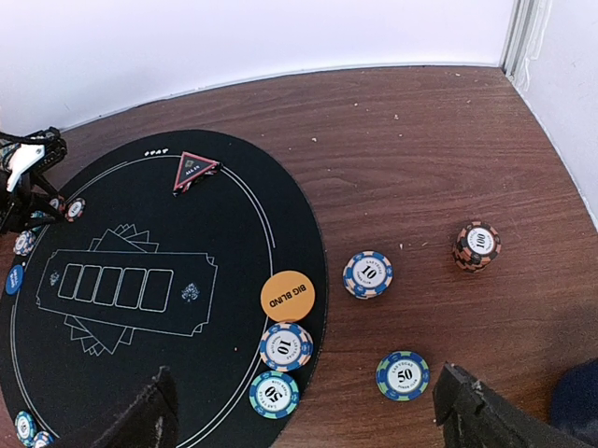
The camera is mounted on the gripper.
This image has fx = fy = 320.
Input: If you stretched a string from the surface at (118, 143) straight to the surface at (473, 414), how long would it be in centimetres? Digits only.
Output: 55.3
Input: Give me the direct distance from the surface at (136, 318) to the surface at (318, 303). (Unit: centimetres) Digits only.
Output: 18.6
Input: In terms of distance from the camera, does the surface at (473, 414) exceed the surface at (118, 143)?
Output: No
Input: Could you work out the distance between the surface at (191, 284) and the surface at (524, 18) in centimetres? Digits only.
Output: 62.4
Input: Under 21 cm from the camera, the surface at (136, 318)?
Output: No
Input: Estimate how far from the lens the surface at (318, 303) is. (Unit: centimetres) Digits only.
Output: 26.9
